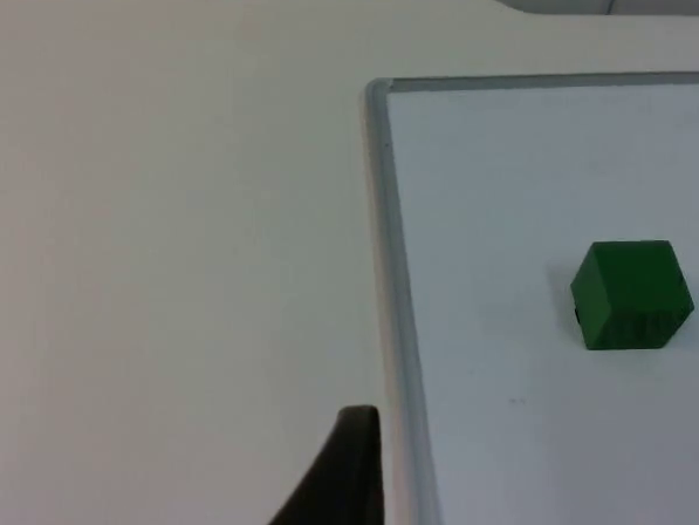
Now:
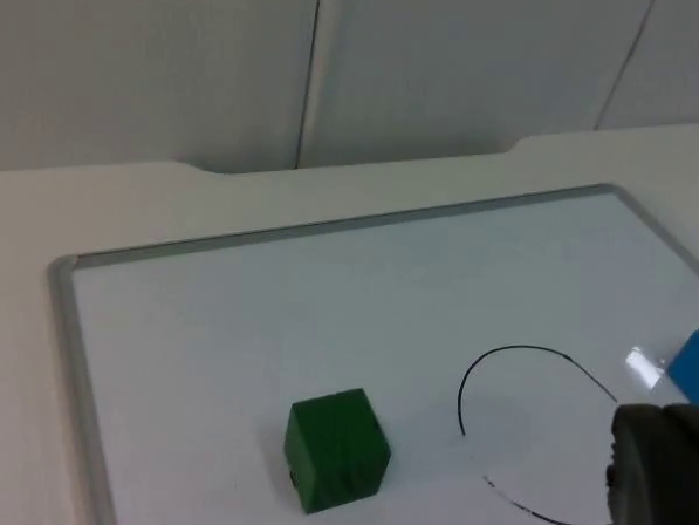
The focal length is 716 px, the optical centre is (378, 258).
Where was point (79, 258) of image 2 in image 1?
[394, 81]
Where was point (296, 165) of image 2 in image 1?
[609, 11]
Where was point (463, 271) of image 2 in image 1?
out of view
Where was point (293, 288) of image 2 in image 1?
[595, 137]
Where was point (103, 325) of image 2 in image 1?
[412, 145]
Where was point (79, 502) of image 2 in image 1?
[384, 293]
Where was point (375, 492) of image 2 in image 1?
[662, 346]
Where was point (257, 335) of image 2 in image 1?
[553, 177]
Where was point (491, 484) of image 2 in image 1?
out of view
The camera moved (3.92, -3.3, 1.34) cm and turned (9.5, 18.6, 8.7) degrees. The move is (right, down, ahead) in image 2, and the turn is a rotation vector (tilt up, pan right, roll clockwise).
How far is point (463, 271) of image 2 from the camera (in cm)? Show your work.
Same point in image 1: out of view, so can't triangulate
Depth: about 64.0 cm
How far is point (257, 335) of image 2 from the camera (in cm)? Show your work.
Same point in image 1: (553, 177)
Lens distortion: small
With the camera's turn undone = (553, 177) rotated by (-9.5, -18.6, -8.7) degrees = (312, 290)
Disparity in x = 312 - 257 = 55 px
Pixels from centre = 312 - 378 = -66 px
Depth = (focal length * move right - pixels from centre * move ahead) / disparity = (716 * 3.92 - (-66) * 1.34) / 55 = (2806.72 - (-88.44)) / 55 = 2895.16 / 55 = 52.6 cm
